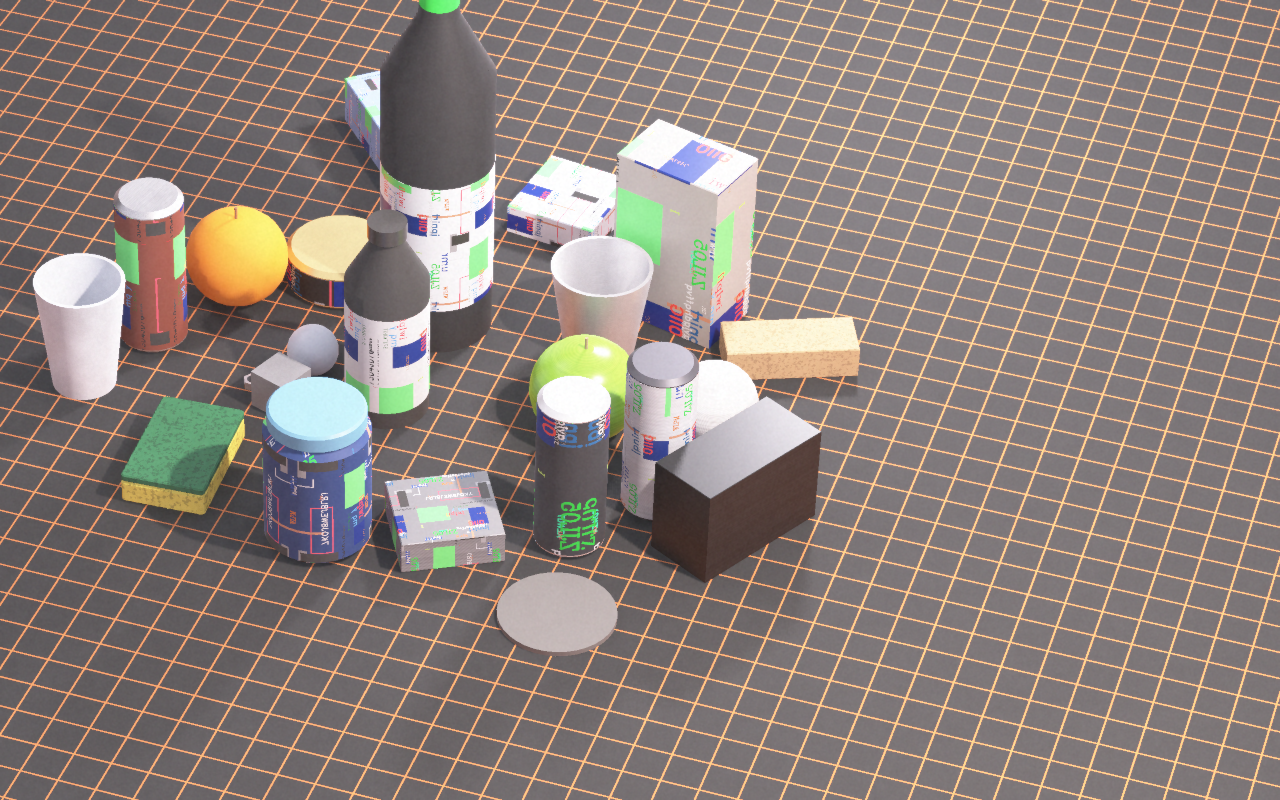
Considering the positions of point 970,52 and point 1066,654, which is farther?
point 970,52

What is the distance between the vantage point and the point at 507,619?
3.105 metres

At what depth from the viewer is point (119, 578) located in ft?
10.269

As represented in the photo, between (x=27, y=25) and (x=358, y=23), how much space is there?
282mm

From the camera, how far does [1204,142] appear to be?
3617 mm

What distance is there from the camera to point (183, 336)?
3.344 m

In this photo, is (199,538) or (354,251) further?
(354,251)

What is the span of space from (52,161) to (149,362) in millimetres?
282

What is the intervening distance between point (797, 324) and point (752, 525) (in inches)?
9.87

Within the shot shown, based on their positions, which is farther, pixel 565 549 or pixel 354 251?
pixel 354 251

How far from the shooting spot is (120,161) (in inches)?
139.25

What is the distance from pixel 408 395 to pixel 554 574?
20.9 cm

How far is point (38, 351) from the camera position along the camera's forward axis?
3.335 metres

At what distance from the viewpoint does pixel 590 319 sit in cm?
330.8

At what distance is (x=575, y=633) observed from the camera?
309.6cm

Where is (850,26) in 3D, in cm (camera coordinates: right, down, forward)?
(18.2, -32.3, 373.5)

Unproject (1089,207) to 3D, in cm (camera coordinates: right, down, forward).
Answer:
(36.8, -15.8, 353.8)
